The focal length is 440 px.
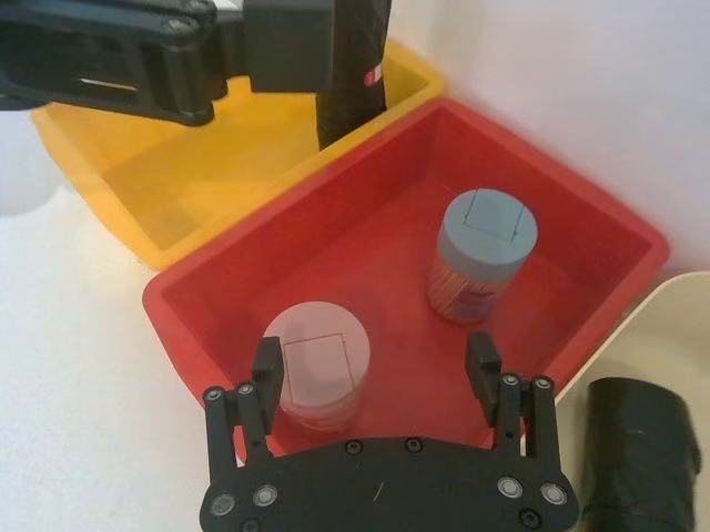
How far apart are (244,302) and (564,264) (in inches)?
8.61

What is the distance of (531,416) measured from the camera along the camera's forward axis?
0.14 metres

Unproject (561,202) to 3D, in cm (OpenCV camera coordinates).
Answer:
(13.0, -4.0, 27.4)

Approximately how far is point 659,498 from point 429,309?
153 mm

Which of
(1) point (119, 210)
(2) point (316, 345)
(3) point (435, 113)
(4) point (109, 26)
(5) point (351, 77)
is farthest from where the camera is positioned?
(3) point (435, 113)

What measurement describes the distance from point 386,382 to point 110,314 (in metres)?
0.19

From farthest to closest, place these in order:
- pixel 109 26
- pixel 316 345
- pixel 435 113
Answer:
pixel 435 113
pixel 316 345
pixel 109 26

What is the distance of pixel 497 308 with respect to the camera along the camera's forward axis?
11.55 inches

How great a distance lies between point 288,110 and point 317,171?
160mm

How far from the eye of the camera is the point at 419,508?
0.10 meters

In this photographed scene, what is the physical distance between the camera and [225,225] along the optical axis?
0.25m

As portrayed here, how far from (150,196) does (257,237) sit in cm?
14.5

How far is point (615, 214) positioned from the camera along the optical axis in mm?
255

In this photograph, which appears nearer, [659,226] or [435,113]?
[659,226]

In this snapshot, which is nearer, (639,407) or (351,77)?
(639,407)

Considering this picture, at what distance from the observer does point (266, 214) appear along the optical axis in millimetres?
253

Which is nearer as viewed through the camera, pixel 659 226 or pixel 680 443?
pixel 680 443

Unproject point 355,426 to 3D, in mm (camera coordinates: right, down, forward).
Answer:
(-1, 95, 257)

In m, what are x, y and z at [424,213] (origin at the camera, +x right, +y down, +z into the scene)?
(0.052, -0.040, 0.336)

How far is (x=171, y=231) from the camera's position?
1.080 feet

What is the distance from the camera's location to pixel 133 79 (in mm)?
83

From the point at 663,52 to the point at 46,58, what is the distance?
0.26 meters

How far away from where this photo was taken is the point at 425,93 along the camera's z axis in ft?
1.02
